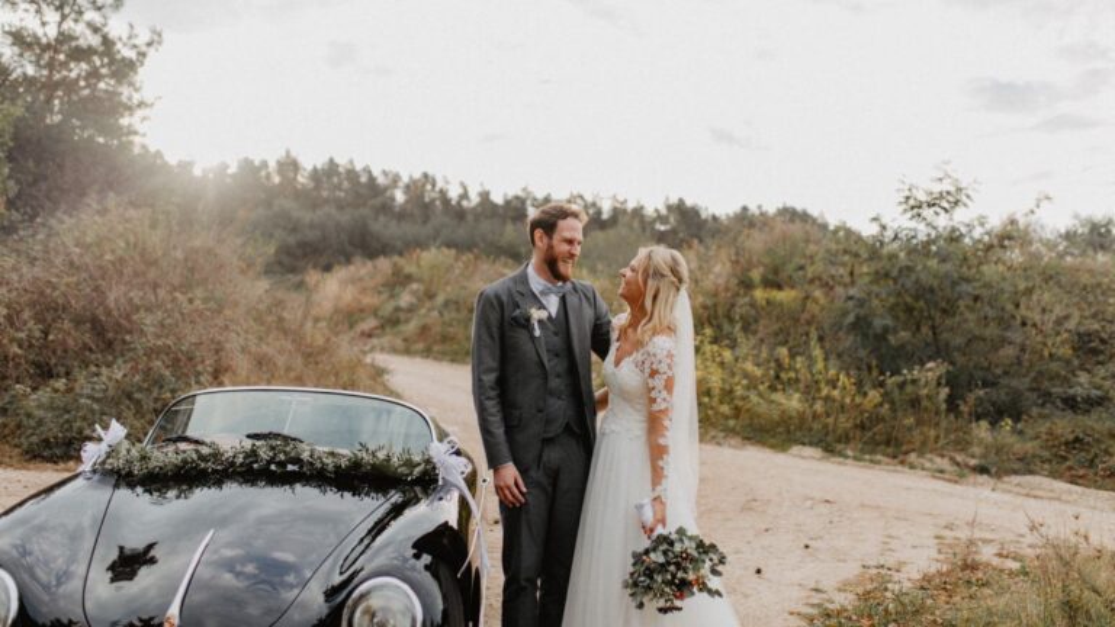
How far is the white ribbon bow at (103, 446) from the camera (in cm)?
392.1
